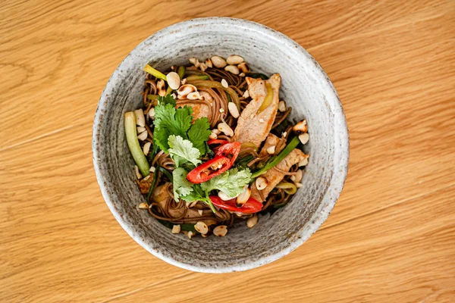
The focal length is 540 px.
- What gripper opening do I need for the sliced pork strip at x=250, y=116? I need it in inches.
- Best guess: 0.9 in.
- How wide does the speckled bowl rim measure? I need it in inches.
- I'd estimate 6.9 in.
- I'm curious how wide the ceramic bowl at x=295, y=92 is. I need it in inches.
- I'd say 7.0 in.
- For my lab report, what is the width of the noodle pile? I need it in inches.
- Probably around 4.5 in.
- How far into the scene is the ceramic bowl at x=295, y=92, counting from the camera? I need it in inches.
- The camera is 15.6 in from the ceramic bowl at x=295, y=92.
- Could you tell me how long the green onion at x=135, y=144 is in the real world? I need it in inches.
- My estimate is 1.9 in.
